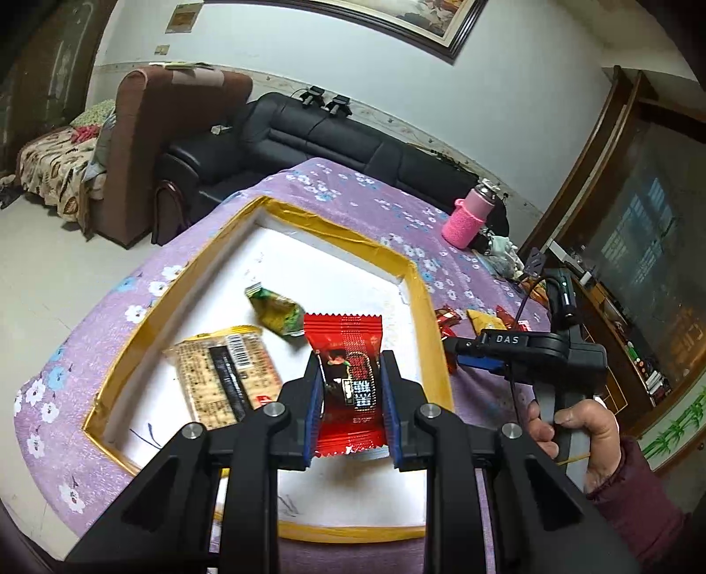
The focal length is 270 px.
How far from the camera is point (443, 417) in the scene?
0.236 feet

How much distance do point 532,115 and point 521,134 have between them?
0.189 metres

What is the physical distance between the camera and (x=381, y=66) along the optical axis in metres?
1.251

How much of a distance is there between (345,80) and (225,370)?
5.891 ft

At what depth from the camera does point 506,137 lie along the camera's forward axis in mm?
1413

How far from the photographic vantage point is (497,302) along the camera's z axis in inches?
19.22

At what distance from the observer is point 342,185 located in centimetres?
60.5

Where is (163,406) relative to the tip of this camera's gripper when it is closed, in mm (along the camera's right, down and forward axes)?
(-119, 39, 1)

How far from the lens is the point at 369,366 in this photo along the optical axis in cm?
11.4

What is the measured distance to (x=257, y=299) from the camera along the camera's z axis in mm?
204

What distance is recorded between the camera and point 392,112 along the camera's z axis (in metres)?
1.435

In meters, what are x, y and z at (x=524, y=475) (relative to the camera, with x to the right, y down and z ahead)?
(0.044, 0.046, 0.046)

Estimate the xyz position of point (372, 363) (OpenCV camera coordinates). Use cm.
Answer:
(1.0, 3.1, 11.5)

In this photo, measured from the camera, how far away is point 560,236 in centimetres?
127.9

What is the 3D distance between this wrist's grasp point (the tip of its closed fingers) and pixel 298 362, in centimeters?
9.4

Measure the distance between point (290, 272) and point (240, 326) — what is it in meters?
0.110

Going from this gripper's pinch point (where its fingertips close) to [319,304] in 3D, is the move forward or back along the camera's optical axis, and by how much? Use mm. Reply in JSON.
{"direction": "forward", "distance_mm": 142}

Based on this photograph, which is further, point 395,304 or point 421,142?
point 421,142

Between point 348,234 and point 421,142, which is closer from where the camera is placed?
point 348,234

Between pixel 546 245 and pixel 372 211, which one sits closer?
pixel 372 211

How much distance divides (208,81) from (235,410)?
1.476 metres

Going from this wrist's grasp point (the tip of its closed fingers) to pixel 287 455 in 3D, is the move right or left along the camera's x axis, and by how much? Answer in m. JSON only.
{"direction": "left", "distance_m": 0.017}

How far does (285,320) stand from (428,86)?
178.6 centimetres

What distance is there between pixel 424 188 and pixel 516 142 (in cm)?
83.8

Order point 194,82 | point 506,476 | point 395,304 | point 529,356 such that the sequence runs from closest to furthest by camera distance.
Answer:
1. point 506,476
2. point 529,356
3. point 395,304
4. point 194,82

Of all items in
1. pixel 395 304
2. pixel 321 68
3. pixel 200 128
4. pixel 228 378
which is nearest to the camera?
pixel 228 378

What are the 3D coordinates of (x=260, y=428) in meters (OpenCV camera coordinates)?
(-0.025, 0.039, 0.067)
